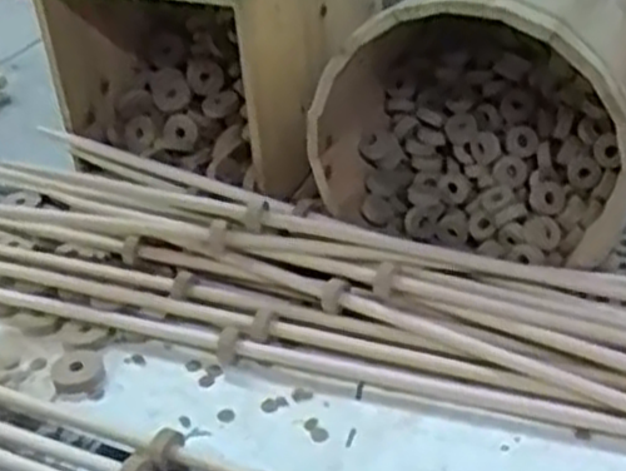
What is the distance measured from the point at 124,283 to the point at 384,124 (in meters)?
0.238

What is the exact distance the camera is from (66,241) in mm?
758

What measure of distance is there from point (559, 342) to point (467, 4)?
0.229 metres

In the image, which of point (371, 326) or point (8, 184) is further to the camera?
point (8, 184)

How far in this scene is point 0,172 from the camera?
2.729 ft

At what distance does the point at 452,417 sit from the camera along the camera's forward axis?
1.947 feet

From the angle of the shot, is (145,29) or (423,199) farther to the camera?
(145,29)

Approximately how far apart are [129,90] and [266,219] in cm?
28.9

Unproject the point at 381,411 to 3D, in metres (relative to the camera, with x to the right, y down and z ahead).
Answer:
(0.045, 0.115, 0.606)

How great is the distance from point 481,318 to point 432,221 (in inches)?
4.16

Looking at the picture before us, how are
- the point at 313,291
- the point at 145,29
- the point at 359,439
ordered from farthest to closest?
1. the point at 145,29
2. the point at 313,291
3. the point at 359,439

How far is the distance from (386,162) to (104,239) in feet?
0.766

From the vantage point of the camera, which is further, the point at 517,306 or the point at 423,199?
the point at 423,199

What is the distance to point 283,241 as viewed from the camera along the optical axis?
0.660m

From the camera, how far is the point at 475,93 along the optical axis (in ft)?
2.342

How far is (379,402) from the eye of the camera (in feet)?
2.008

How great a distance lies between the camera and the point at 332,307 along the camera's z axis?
0.641 meters

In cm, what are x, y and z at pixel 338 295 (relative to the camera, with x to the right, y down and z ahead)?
(1.8, 4.1, 64.2)

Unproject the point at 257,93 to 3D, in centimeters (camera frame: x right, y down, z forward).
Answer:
(-4.3, -11.1, 71.6)

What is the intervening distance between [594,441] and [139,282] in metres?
0.349

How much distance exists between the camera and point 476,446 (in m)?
0.570

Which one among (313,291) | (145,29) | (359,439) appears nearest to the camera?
(359,439)

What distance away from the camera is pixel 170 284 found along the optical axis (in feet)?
2.275
